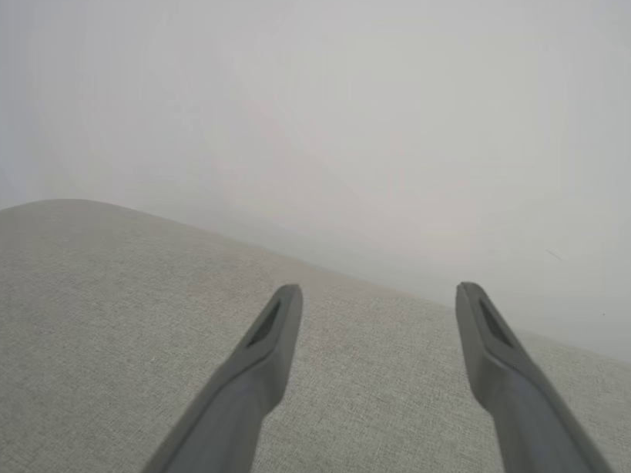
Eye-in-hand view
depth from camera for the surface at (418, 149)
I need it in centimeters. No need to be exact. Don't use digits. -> Forty-eight centimetres
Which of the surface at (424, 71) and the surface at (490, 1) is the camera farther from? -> The surface at (424, 71)
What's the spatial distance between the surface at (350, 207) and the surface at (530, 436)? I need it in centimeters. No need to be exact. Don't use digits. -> Fifty-one centimetres
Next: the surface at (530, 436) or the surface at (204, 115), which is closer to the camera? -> The surface at (530, 436)
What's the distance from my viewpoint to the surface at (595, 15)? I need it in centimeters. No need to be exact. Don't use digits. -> Thirty-four centimetres
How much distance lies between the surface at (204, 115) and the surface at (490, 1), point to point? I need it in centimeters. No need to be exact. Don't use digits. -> Forty-two centimetres
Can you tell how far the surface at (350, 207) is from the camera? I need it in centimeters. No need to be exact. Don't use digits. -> Fifty-six centimetres
